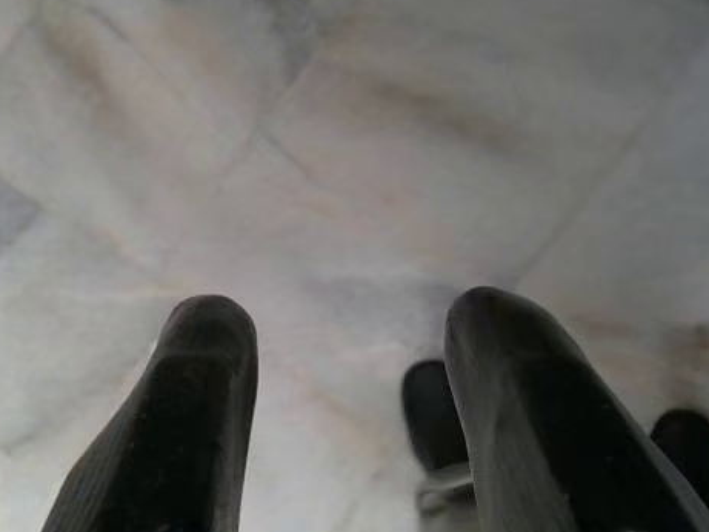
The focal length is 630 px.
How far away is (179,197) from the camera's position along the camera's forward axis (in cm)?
65.3

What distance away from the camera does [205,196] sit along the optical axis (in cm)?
65.5

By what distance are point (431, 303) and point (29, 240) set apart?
1.416 feet

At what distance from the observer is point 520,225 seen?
670 millimetres

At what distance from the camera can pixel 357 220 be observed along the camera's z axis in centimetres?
66.0

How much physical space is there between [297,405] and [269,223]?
7.57 inches

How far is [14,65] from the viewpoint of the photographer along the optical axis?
2.170ft

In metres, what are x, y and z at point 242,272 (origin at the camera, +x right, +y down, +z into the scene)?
(-0.118, 0.007, 0.648)

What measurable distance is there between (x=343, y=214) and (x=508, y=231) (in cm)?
17.4

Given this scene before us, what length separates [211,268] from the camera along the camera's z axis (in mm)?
647

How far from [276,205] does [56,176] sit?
0.785 ft

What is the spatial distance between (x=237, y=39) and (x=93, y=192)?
22.7 centimetres

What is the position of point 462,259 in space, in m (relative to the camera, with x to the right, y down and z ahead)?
(0.112, -0.007, 0.662)

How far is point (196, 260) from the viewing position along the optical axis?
0.647 meters

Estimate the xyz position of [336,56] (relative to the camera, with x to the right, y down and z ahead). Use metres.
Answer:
(-0.021, -0.225, 0.678)

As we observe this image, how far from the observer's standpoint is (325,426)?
2.090 ft

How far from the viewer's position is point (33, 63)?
2.173 feet

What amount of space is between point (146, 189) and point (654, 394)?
22.60 inches
